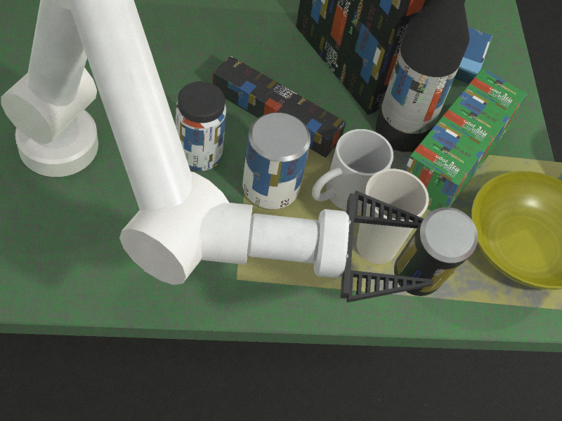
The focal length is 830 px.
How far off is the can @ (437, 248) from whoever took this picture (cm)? 73.7
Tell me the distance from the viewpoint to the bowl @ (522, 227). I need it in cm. 107.1
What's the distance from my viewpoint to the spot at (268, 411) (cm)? 183.6
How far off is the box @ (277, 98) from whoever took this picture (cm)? 110.2
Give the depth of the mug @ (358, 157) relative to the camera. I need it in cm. 107.5
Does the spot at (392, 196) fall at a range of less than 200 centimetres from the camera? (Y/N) Y
